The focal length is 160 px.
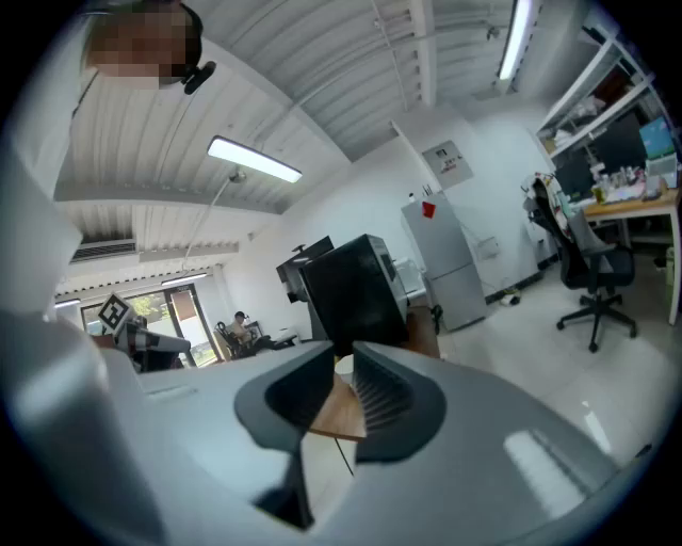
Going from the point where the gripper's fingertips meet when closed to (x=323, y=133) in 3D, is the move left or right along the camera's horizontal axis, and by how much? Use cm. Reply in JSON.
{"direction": "left", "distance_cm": 23.2}

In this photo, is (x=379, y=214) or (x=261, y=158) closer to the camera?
(x=261, y=158)

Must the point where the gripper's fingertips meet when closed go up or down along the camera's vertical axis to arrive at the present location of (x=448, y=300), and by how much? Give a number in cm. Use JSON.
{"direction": "down", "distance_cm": 30.4}

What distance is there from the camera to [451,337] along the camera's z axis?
1.506 metres

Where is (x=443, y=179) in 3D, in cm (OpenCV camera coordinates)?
(124.4, -108.9, 165.4)

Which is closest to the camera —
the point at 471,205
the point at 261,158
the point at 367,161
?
the point at 261,158

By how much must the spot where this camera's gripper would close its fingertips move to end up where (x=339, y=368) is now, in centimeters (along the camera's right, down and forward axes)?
(-0.7, 29.5, 39.2)

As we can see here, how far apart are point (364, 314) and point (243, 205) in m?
2.700

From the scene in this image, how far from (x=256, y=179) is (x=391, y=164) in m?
2.017

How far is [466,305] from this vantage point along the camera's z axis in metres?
1.494

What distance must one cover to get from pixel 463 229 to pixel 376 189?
1.304 metres

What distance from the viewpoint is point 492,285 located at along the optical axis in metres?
1.541

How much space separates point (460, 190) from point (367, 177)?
1.328m

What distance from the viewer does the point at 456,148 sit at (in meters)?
1.517

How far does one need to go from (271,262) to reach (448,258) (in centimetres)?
315.0

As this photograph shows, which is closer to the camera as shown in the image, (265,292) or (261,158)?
(261,158)

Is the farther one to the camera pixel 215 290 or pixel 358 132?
pixel 215 290

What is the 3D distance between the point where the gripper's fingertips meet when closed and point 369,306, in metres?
0.545

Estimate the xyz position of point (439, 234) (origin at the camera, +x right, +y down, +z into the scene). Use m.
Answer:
(0.992, -0.345, 1.495)

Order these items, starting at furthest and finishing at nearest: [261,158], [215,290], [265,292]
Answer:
[215,290], [265,292], [261,158]

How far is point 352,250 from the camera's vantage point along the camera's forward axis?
0.631m

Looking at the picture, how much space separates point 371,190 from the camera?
2239 millimetres

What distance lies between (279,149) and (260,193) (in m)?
0.923

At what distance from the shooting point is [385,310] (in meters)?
0.606

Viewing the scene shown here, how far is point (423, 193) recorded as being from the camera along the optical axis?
1.934 metres

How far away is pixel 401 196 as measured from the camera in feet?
6.800

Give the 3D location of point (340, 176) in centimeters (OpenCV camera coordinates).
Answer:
(-5.0, -149.1, 242.1)
